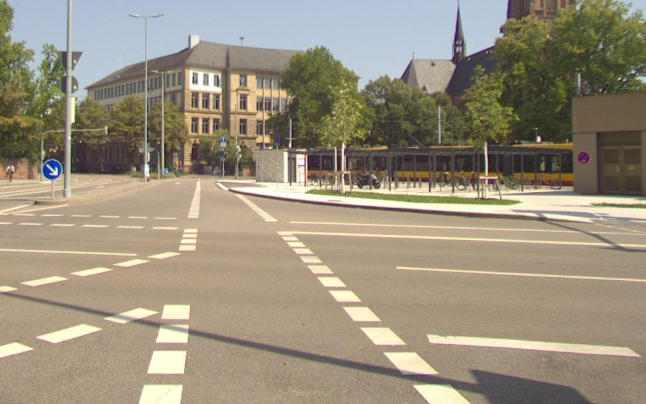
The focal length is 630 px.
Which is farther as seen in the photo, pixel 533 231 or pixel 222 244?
pixel 533 231

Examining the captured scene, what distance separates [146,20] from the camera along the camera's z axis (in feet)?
145

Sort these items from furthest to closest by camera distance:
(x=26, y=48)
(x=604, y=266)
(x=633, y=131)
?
1. (x=26, y=48)
2. (x=633, y=131)
3. (x=604, y=266)

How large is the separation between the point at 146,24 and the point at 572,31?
5048 cm

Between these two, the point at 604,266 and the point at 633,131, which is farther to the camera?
the point at 633,131

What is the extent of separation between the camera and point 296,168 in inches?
2133

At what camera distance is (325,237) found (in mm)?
11830

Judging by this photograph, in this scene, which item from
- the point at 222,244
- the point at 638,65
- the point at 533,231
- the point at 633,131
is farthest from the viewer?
the point at 638,65

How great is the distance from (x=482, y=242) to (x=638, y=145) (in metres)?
22.6

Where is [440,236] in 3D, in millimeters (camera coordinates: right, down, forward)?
(2114, 595, 12481)

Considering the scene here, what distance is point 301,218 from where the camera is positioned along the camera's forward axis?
15.8 metres

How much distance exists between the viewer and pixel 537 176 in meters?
50.8

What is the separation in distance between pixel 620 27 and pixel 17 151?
64.8m

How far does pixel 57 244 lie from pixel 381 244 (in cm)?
550

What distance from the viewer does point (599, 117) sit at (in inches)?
1250

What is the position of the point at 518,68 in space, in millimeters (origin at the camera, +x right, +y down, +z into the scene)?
(23408, -16036, 81635)

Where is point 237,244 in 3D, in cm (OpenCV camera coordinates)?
(-148, 70, 1071)

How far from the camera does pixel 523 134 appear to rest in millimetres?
78343

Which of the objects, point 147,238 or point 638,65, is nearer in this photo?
point 147,238

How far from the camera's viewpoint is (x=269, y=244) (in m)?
10.7

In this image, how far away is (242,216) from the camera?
16.2 meters

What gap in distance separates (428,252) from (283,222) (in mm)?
5146

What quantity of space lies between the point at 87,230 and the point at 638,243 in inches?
395
